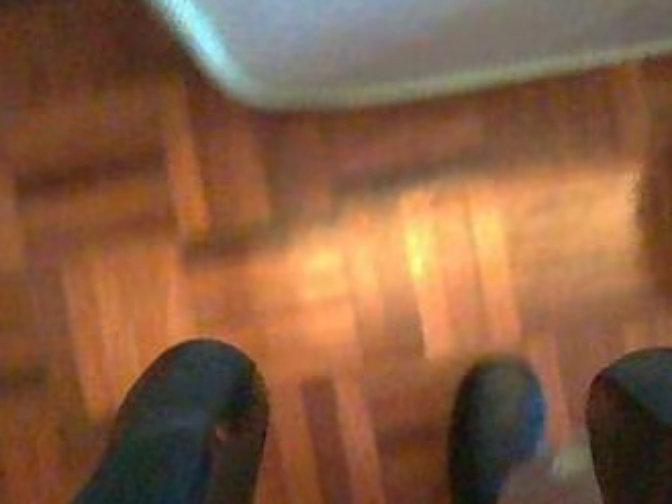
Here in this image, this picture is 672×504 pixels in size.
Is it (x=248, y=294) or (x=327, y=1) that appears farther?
(x=248, y=294)

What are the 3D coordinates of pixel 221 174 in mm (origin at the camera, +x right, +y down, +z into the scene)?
(-88, -58, 658)

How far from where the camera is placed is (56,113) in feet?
2.218

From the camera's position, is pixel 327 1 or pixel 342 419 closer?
pixel 327 1

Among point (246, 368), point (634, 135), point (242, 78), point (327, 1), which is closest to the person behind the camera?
point (246, 368)

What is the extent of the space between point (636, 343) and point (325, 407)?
0.243 metres

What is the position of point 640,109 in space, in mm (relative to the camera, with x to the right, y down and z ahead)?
(230, -107, 630)

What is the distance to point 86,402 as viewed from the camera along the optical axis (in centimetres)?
66.0

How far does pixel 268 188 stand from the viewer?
65.3 cm

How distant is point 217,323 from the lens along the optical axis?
2.140 feet

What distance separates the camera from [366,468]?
63.3 cm

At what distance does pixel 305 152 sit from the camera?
0.652 m

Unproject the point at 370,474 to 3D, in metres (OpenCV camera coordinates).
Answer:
(0.027, 0.174, 0.632)

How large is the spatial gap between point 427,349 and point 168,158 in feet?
0.824

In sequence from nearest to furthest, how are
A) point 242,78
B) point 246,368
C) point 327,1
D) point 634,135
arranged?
point 246,368 → point 327,1 → point 242,78 → point 634,135

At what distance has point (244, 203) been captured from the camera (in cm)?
65.5

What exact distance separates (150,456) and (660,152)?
2.035 feet

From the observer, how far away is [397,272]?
64.0 centimetres

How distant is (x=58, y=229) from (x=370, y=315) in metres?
0.257

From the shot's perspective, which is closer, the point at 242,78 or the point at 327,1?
the point at 327,1

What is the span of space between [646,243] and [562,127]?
109 mm

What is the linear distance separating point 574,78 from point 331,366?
287 millimetres

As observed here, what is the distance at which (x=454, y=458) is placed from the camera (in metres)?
0.610
